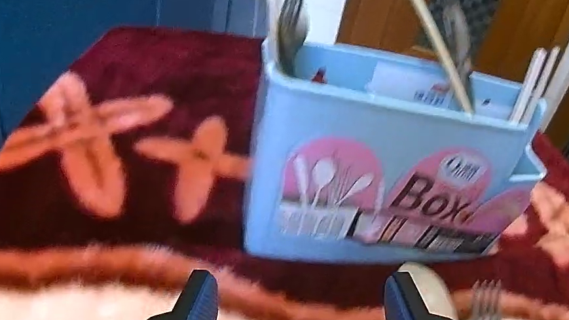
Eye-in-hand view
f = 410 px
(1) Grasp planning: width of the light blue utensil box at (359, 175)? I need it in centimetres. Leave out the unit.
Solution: 13.0
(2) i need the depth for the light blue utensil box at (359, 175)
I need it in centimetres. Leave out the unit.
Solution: 20.6
